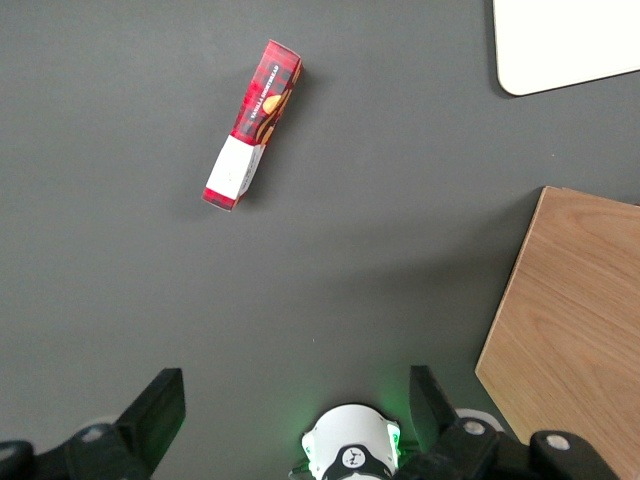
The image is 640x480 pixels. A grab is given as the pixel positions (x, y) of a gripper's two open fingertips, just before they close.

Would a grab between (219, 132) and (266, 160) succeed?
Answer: Yes

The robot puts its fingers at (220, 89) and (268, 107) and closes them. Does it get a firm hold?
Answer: No

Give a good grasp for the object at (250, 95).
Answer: [[227, 119], [273, 139]]

